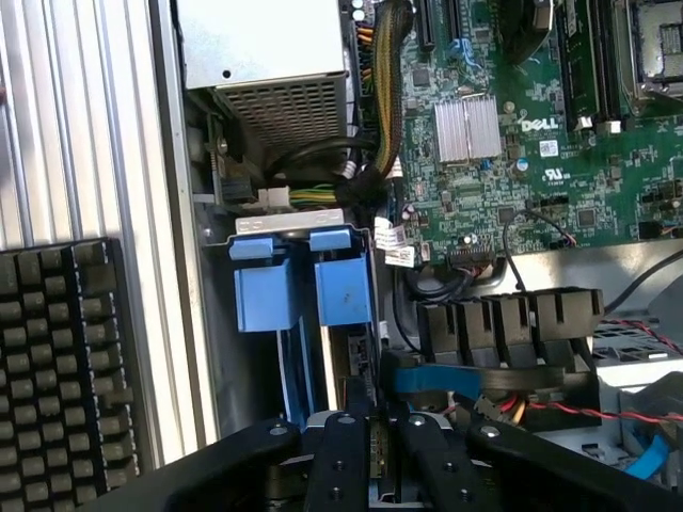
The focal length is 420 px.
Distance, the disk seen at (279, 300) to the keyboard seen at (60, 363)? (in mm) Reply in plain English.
The disk seen at (279, 300) and the keyboard seen at (60, 363) are 227 mm apart.
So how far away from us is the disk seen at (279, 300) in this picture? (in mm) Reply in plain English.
In camera coordinates, the disk seen at (279, 300) has a depth of 173 mm.
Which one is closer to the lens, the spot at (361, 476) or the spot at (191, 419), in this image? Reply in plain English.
Looking at the spot at (361, 476) and the spot at (191, 419), the camera sits closer to the spot at (361, 476).
